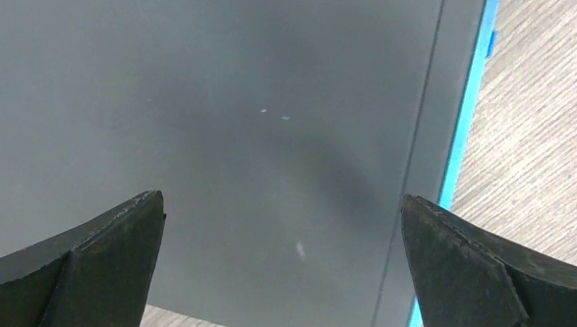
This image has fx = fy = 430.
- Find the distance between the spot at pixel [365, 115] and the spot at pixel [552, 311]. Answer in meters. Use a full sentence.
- The spot at pixel [365, 115] and the spot at pixel [552, 311] are 0.125 m apart.
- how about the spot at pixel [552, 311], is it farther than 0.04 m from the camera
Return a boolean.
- True
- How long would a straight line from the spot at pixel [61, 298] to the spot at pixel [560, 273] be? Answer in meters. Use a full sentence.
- The spot at pixel [560, 273] lies at a distance from the spot at pixel [61, 298] of about 0.095 m.
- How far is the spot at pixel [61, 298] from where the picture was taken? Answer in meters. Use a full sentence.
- The range from the camera to the spot at pixel [61, 298] is 0.083 m.
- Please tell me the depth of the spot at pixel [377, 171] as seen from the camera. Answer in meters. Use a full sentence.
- From the viewpoint of this photo, the spot at pixel [377, 171] is 0.186 m away.
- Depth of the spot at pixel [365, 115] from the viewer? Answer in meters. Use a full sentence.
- The range from the camera to the spot at pixel [365, 115] is 0.182 m.
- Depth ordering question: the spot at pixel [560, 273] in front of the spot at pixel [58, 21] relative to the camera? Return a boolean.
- True
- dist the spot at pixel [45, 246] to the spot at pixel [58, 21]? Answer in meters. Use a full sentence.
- The real-world distance between the spot at pixel [45, 246] and the spot at pixel [58, 21] is approximately 0.158 m.
